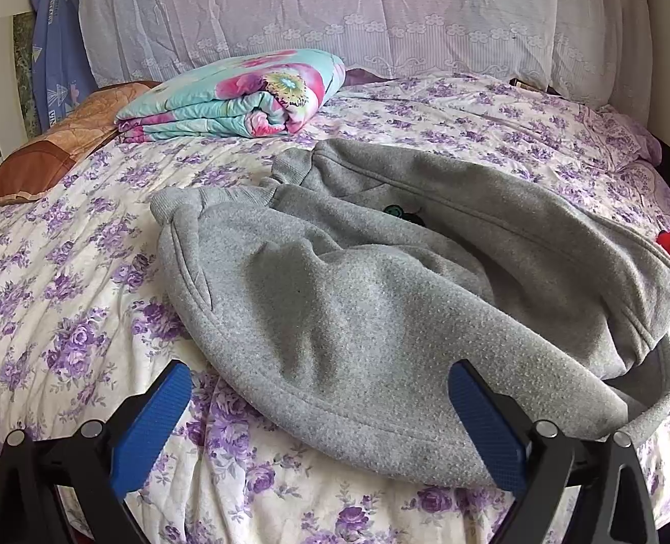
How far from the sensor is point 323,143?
32.1cm

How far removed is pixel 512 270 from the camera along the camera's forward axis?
21.3cm

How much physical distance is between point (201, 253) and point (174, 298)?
0.05m

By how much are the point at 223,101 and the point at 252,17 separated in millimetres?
441

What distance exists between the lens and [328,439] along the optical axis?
145 mm

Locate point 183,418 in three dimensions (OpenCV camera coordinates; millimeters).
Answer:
(-92, 90, 160)

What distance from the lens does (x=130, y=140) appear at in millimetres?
537

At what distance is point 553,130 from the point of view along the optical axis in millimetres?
587

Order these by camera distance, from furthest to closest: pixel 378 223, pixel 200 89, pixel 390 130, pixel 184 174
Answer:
pixel 390 130, pixel 200 89, pixel 184 174, pixel 378 223

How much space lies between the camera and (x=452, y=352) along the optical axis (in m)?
0.16

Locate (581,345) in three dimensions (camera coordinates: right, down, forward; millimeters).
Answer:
(178, 52, 168)

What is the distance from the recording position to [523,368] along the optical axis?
14.2 cm

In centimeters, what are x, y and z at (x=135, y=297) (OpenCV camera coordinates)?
(-16.5, 2.1, 22.1)

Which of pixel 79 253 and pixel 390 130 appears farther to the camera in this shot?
pixel 390 130

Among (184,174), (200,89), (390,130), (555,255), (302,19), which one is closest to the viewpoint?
(555,255)

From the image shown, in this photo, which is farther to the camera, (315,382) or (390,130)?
(390,130)

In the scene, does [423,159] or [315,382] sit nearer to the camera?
[315,382]

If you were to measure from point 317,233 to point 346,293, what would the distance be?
0.10m

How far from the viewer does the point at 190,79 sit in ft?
1.82

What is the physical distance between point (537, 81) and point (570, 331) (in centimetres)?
81.5

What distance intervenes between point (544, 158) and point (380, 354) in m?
0.63

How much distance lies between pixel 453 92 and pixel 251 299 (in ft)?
2.41

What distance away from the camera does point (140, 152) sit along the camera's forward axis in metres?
0.47
